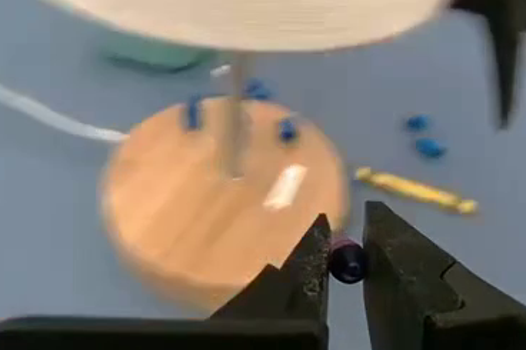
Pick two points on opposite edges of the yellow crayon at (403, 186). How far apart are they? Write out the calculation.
Real size ≈ 8.5 cm
Edges: (356, 171), (476, 209)
Size in the image = √((476 - 356)² + (209 - 171)²) = 126 px
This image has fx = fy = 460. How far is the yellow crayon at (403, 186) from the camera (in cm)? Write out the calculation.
Distance from the camera = focal length · real size / size in the image = 460 · 8.5 / 126 = 31.0 cm
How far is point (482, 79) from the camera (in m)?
0.429
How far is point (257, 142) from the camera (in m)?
0.293
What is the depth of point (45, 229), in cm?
26.9
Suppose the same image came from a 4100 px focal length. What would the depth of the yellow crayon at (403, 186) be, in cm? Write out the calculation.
Distance from the camera = focal length · real size / size in the image = 4100 · 8.5 / 126 = 276.6 cm
